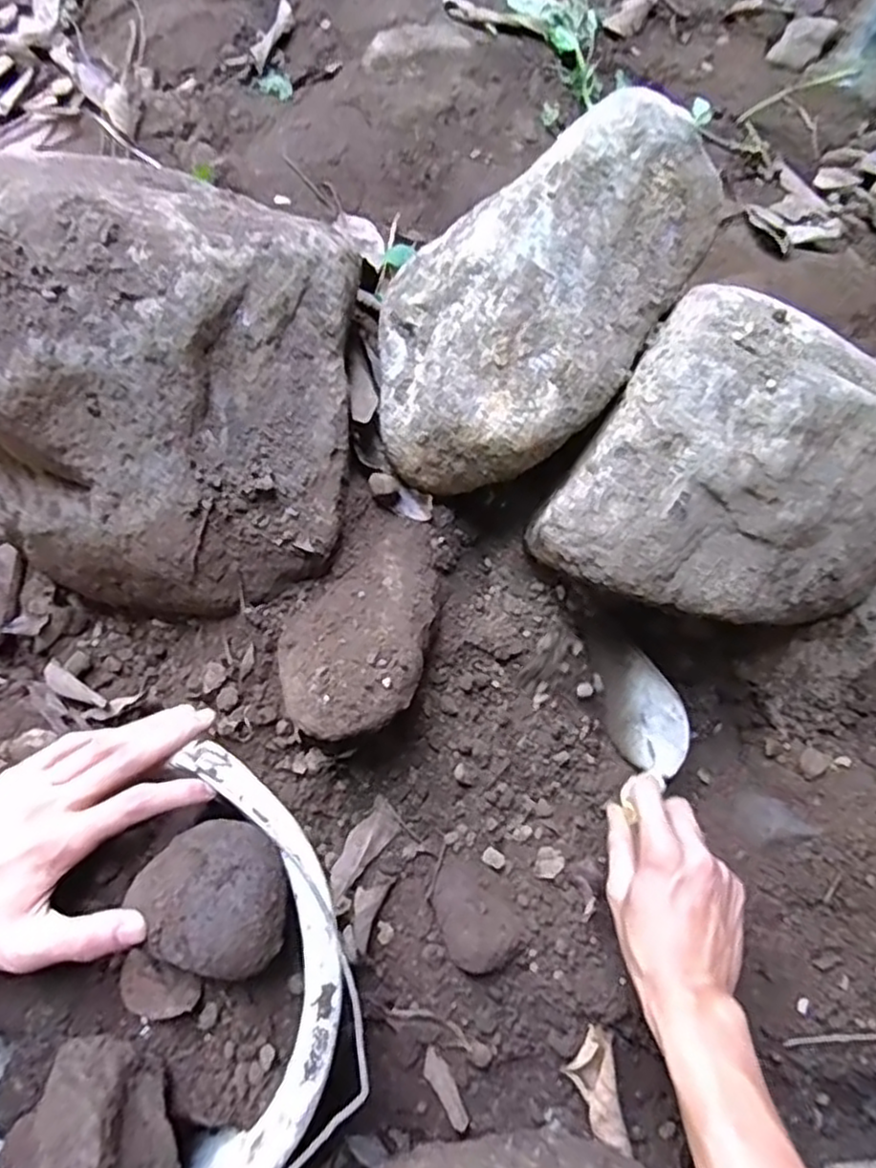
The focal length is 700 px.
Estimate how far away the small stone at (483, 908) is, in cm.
51.5
